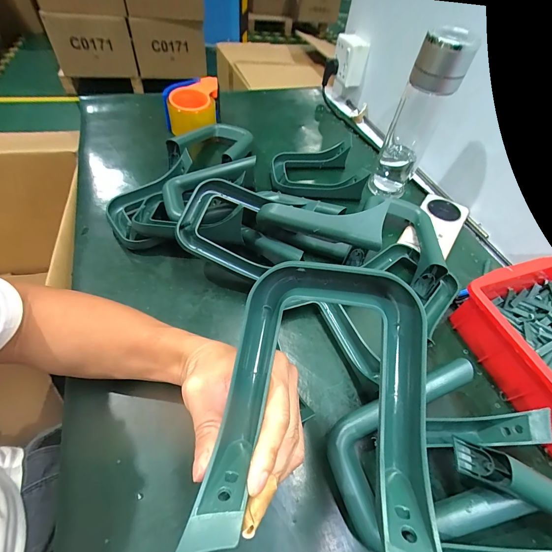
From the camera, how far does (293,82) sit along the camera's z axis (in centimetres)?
98.2

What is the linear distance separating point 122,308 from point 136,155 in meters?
0.41

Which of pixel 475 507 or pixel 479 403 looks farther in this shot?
pixel 479 403

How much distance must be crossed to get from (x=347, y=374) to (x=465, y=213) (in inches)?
14.84

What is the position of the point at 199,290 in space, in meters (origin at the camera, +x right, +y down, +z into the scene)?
(-0.102, 0.019, 0.388)

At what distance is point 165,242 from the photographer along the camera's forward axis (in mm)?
413

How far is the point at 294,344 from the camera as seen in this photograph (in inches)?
14.07

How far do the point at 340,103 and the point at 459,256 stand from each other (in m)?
0.57

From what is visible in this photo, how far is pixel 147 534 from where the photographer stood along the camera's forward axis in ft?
0.79

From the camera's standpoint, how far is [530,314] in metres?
0.39

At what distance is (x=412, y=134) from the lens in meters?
0.50

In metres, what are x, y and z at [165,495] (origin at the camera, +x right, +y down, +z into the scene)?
(-0.098, 0.194, 0.259)

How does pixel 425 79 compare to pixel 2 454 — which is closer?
pixel 2 454

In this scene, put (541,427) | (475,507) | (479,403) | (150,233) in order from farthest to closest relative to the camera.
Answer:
(150,233)
(479,403)
(541,427)
(475,507)

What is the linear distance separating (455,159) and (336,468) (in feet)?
1.77

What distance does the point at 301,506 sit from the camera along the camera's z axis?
0.26m

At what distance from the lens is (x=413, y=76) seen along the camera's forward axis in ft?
1.37

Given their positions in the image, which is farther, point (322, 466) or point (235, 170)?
point (235, 170)

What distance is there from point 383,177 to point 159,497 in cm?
58.6

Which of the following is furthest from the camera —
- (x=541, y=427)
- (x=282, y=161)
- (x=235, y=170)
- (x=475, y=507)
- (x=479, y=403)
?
(x=282, y=161)

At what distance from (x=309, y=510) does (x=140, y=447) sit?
168 mm

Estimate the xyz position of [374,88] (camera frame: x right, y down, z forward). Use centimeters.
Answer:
(24.7, -47.2, 73.9)

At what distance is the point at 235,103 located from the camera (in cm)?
73.7
